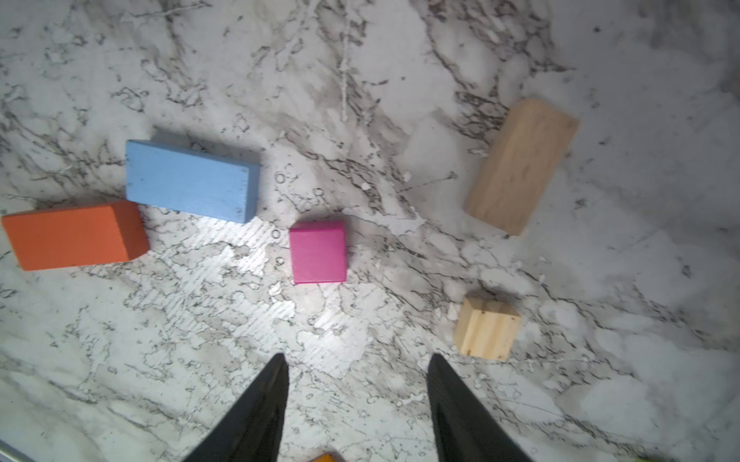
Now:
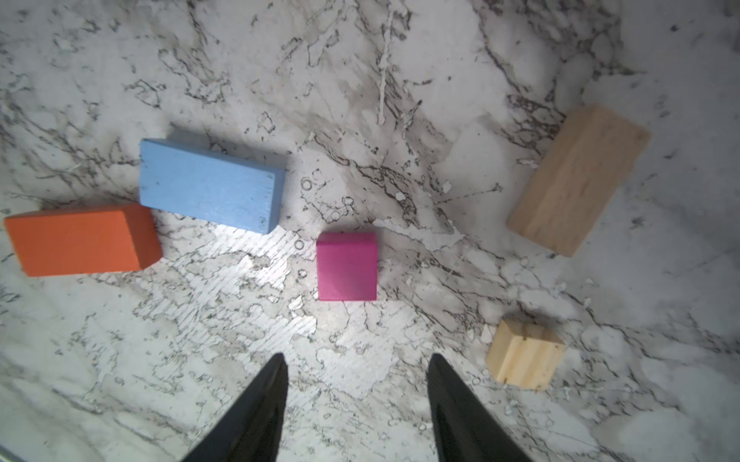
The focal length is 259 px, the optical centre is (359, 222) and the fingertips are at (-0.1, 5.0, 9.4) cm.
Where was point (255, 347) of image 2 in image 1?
[239, 333]
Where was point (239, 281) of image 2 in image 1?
[222, 270]
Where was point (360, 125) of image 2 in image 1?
[325, 122]
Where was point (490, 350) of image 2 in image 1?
[457, 327]
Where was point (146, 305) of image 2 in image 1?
[135, 296]
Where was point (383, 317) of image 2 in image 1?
[356, 299]
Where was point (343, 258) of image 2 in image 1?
[316, 244]
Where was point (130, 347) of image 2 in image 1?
[121, 336]
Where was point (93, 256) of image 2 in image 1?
[85, 250]
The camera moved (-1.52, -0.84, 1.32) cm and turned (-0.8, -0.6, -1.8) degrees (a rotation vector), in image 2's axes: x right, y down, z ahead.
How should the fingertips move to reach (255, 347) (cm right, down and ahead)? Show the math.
In image 1: (239, 333)
Lens distortion: small
With the camera's turn undone = (239, 333) rotated by (0.8, 0.6, 1.8) degrees = (240, 324)
Parallax in y = 324 - 347 = -23 px
Pixels from centre = 324 - 222 = 102 px
Depth = (focal length * move down - pixels from centre * move ahead) / parallax = (259 * (-0.84) - 102 * 1.32) / (-23) = (-217.56 - 134.64) / (-23) = -352.2 / (-23) = 15.3 cm
Right of the camera ~ -6.1 cm
Down from the camera ~ 6.9 cm
From the fingertips = (right, down, depth) - fingertips = (-6.1, 6.9, 15.3) - (-0.1, 5.0, 9.4) = (-6.0, 1.9, 5.9) cm
Between the fingers? no
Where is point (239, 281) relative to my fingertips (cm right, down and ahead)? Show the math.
In image 1: (222, 270)
Lens distortion: small
With the camera's turn undone = (222, 270) rotated by (0.8, 0.6, 1.8) degrees = (224, 262)
Parallax in y = 262 - 281 = -19 px
Pixels from centre = 262 - 222 = 40 px
Depth = (focal length * move down - pixels from centre * move ahead) / parallax = (259 * (-0.84) - 40 * 1.32) / (-19) = (-217.56 - 52.8) / (-19) = -270.36 / (-19) = 14.2 cm
Right of the camera ~ -6.6 cm
Down from the camera ~ 3.1 cm
From the fingertips = (right, down, depth) - fingertips = (-6.6, 3.1, 14.2) - (-0.1, 5.0, 9.4) = (-6.5, -1.9, 4.8) cm
Between the fingers? no
